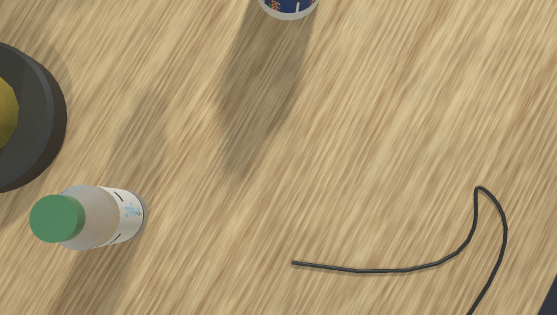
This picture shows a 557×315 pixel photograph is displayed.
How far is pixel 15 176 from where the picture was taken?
412 mm

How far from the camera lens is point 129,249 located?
439 mm

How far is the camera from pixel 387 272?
0.437 meters

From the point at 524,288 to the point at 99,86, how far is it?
433 mm

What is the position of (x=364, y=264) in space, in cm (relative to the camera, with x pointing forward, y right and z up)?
(44.0, 7.8, -9.7)

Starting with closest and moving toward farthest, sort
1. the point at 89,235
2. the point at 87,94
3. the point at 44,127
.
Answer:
the point at 89,235, the point at 44,127, the point at 87,94

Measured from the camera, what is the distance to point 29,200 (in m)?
0.443

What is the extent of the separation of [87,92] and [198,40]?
0.115 meters

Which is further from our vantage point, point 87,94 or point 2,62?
point 87,94

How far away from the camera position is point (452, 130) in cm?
45.4

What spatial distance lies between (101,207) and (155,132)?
0.129 metres

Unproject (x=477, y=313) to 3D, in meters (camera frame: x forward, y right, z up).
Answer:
(0.437, 0.180, -0.141)

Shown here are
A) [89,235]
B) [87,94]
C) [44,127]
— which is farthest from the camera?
[87,94]

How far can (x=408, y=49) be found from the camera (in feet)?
1.515

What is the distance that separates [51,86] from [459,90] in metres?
0.372

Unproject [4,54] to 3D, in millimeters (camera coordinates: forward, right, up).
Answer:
(421, -238, 90)

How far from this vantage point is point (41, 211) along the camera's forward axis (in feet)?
0.993

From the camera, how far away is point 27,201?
1.452ft

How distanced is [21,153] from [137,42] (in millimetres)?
143

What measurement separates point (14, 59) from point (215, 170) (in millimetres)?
198

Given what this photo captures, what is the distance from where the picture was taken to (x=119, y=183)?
1.461 ft

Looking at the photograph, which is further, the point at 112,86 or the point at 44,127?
the point at 112,86
